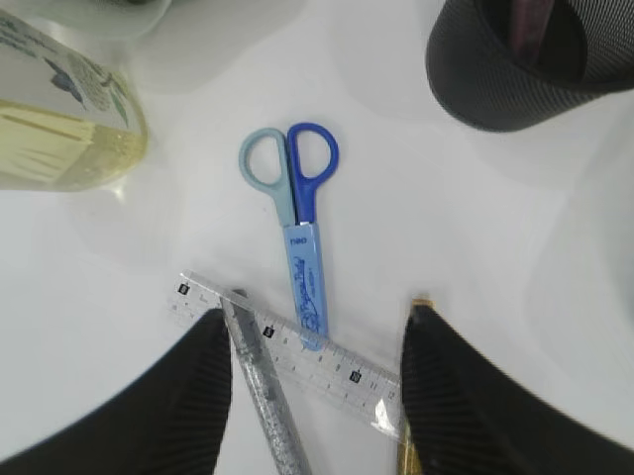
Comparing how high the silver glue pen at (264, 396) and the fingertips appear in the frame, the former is lower.
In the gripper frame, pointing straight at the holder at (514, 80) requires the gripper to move up.
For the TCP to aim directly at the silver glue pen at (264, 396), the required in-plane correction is 1 inch to the left and 5 inches down.
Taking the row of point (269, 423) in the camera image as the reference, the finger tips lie above it.
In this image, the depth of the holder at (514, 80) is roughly 7 inches.
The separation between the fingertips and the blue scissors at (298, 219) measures 6 inches.
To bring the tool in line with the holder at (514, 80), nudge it right.
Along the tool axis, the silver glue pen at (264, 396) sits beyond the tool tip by 4 inches.
